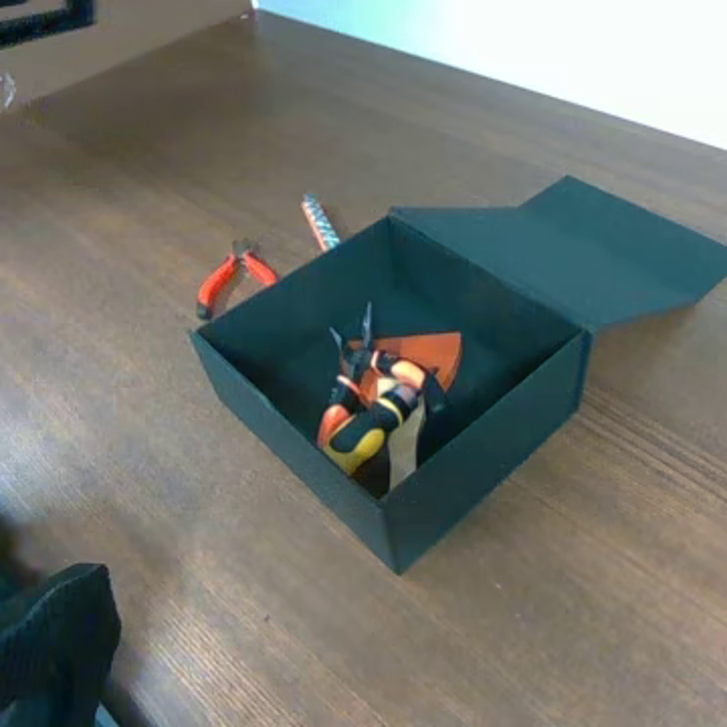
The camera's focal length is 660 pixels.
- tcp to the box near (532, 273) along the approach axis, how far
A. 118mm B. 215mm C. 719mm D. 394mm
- D.
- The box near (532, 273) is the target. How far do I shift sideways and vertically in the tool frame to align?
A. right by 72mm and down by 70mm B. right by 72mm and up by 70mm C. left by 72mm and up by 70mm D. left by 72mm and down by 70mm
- A.
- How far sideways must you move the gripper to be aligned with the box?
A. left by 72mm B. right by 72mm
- B.
